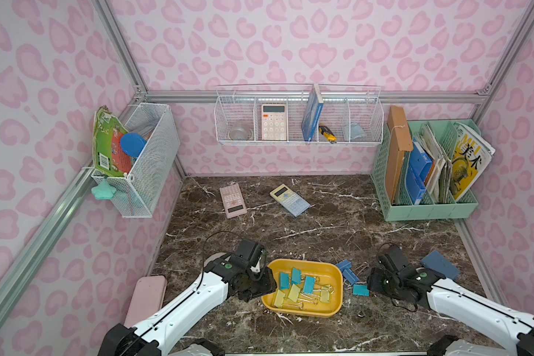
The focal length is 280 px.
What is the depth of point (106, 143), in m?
0.73
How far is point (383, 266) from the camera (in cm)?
70.0
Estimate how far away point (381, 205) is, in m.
1.12
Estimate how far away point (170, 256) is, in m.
0.98
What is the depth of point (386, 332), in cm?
81.6
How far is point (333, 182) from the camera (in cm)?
120.8
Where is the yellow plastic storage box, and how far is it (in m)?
(313, 288), 0.887 m
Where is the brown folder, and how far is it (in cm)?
(400, 141), 85.2 cm
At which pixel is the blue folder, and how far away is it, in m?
(418, 167), 0.989 m
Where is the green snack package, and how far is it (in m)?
(109, 155), 0.716 m
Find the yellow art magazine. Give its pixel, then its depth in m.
(468, 167), 1.015 m
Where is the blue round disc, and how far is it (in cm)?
(132, 144), 77.1 cm
